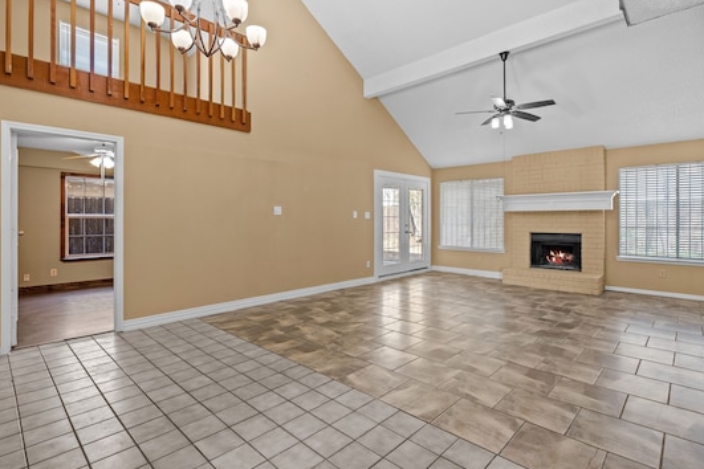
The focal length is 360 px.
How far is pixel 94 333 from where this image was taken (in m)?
4.08

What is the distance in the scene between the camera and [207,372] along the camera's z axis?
3.00 meters

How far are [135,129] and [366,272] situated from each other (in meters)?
4.29

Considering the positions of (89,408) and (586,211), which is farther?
(586,211)

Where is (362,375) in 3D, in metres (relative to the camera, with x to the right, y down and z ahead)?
(0.09, 1.11, 2.89)

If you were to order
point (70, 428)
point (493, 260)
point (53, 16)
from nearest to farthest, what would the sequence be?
1. point (70, 428)
2. point (53, 16)
3. point (493, 260)

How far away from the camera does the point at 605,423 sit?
217cm

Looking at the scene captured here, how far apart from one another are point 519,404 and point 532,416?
0.14 metres

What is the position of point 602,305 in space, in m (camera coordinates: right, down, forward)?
(3.56, 1.00, 5.02)

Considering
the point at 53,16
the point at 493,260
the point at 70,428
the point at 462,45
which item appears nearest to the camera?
the point at 70,428

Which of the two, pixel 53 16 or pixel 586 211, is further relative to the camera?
pixel 586 211

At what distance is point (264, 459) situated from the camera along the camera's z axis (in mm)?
1924

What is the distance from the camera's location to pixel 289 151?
553cm

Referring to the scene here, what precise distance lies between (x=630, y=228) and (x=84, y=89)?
7809 millimetres

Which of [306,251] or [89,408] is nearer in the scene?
[89,408]

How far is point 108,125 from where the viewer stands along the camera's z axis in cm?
395

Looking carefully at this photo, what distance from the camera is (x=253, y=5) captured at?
5.13 m

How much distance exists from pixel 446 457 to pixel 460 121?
5.92m

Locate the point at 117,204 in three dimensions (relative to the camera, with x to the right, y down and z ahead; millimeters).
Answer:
(-2576, -335, 4070)

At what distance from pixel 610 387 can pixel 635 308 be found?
3.00 meters

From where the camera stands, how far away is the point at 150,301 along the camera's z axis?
14.1 feet

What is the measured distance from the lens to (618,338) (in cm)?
364

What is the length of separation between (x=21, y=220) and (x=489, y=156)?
858 cm
